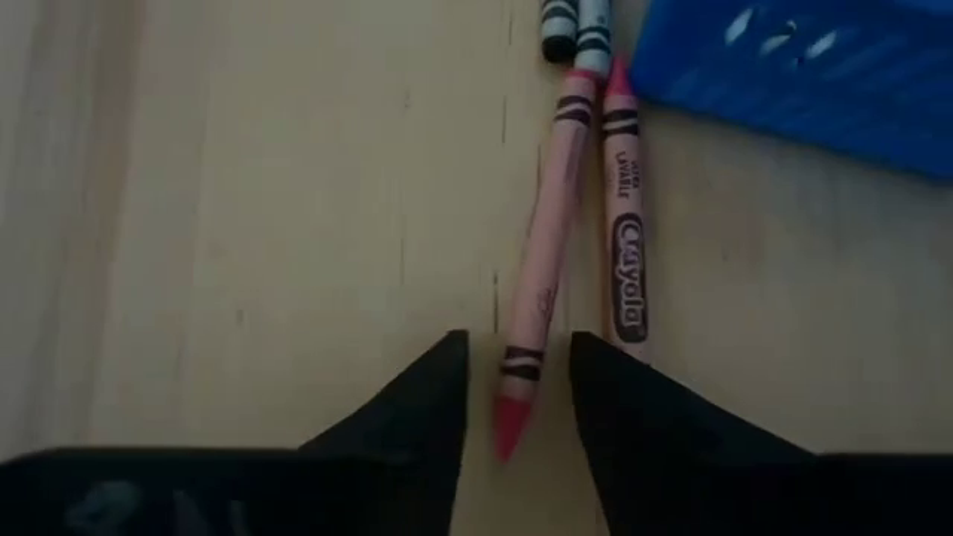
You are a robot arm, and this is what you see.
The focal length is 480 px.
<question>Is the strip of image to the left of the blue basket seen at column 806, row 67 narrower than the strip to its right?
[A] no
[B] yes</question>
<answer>A</answer>
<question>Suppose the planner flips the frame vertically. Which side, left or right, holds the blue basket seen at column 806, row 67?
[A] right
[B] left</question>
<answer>A</answer>
